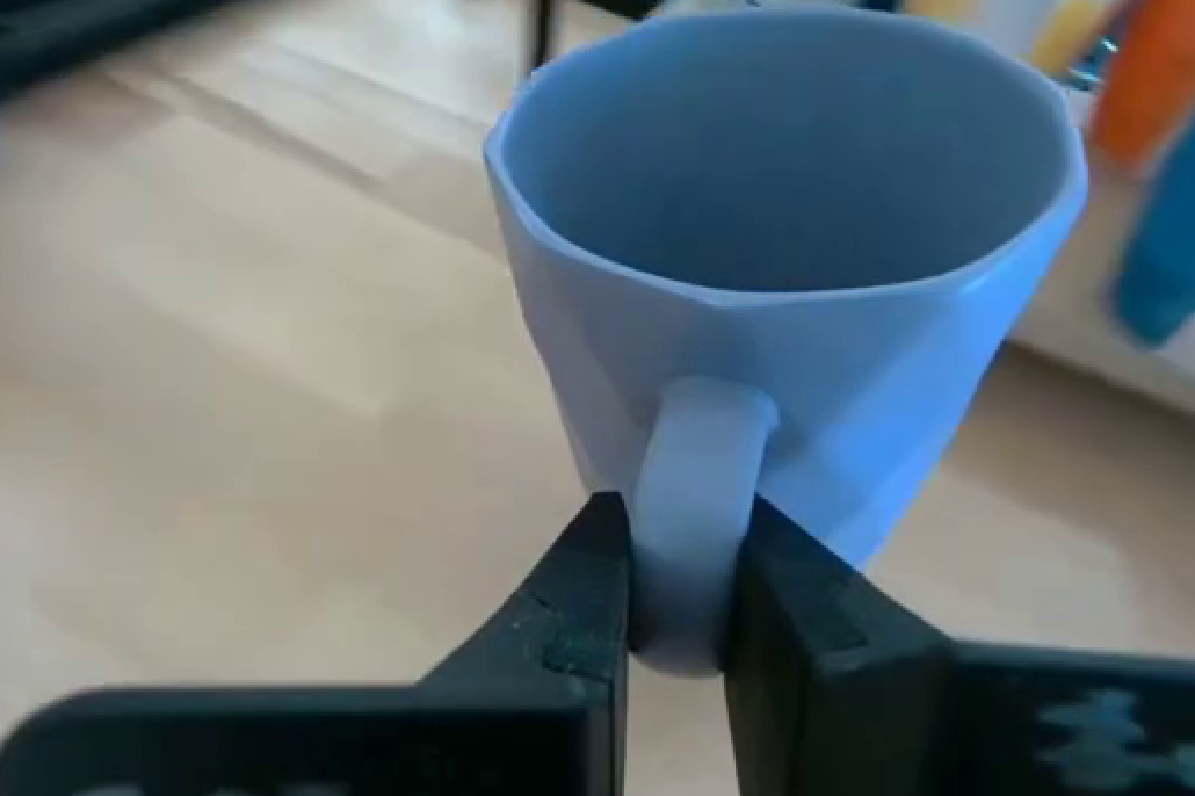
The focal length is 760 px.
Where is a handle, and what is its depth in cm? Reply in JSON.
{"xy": [685, 525], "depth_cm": 8.8}
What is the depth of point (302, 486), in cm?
23.2
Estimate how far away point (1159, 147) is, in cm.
30.2
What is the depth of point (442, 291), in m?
0.294
